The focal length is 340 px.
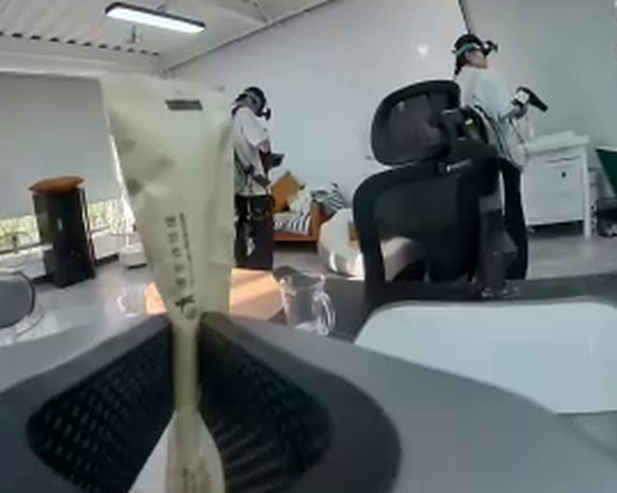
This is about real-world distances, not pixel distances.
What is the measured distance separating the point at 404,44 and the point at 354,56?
0.542 meters

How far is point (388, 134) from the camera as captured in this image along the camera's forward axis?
0.811 metres

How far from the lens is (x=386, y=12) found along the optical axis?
3.143 meters

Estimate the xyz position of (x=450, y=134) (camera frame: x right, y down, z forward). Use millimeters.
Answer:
(340, -242, 793)

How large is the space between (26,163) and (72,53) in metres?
1.502

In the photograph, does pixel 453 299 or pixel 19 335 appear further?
pixel 19 335

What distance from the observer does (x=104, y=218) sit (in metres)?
4.033

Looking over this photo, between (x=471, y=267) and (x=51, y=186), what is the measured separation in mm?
3509

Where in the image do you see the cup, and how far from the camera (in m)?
(310, 301), 0.607 m

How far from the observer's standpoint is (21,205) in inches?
118.30

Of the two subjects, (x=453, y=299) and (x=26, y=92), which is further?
(x=26, y=92)

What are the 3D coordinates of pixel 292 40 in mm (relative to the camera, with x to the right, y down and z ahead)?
(-75, -2364, 3592)

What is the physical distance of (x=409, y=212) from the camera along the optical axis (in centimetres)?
86.4

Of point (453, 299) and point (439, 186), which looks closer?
point (453, 299)

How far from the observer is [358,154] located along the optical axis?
3.700 metres

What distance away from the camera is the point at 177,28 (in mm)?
2686

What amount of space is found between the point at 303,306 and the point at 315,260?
9.341 ft

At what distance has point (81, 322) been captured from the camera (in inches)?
93.06

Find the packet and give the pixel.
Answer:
[175, 182]
